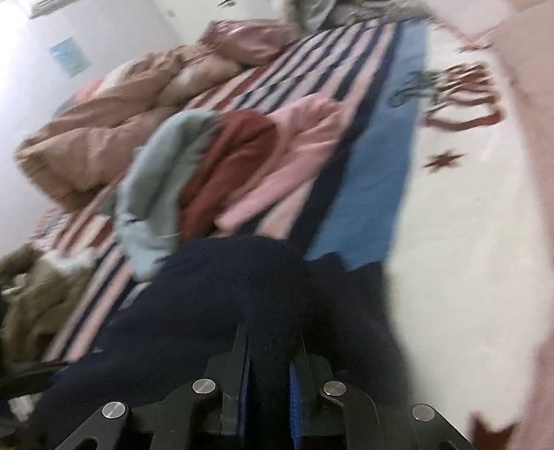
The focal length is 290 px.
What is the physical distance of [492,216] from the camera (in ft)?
0.59

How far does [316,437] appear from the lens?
5.7 centimetres

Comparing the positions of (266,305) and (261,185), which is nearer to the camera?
(266,305)

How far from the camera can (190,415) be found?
58 mm

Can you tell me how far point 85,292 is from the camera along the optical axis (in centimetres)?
37.0

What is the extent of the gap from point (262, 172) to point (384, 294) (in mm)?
187

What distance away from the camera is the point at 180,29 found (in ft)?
9.20

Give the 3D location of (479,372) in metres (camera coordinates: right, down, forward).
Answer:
(0.116, 0.078, 0.118)

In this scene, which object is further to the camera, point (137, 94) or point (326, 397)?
point (137, 94)

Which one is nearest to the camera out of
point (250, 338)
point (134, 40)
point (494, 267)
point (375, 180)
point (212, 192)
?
point (250, 338)

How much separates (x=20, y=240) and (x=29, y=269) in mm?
1941

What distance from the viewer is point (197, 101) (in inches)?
35.53

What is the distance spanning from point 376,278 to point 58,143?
79.1 centimetres

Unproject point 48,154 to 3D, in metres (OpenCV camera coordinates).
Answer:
(-0.578, -0.203, 0.560)

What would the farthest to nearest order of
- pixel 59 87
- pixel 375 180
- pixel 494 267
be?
pixel 59 87, pixel 375 180, pixel 494 267

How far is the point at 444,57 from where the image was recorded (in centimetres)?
40.8

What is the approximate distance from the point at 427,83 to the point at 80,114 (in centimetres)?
85.7

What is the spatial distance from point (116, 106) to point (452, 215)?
35.64 inches

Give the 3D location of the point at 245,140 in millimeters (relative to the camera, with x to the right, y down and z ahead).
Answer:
(-32, -90, 299)

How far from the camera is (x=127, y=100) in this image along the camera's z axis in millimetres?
770

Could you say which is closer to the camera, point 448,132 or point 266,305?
point 266,305

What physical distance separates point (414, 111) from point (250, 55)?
29.14 inches

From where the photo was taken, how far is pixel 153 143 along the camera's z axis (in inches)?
11.64
